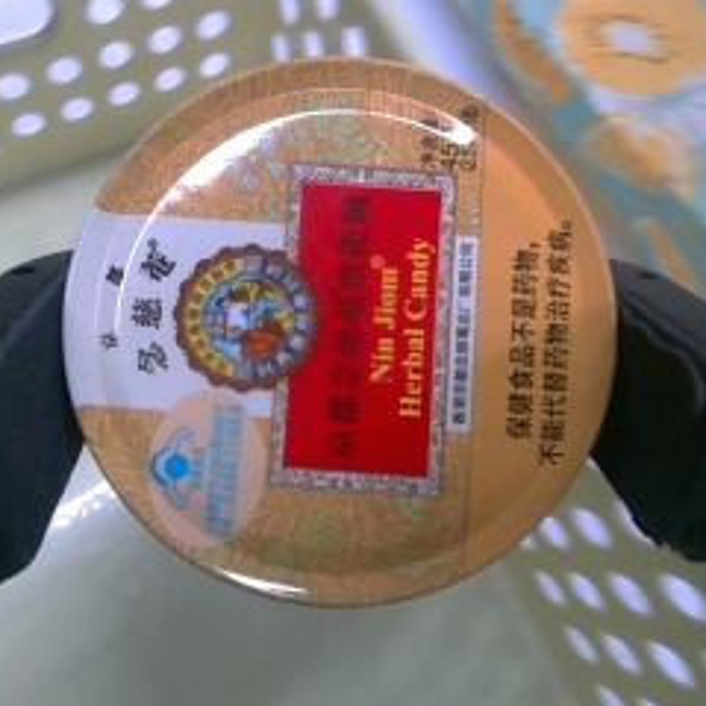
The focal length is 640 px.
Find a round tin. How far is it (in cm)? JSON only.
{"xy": [339, 307], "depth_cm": 7.6}
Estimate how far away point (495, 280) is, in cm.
7.7
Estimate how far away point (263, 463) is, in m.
0.07
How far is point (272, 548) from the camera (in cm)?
7.4
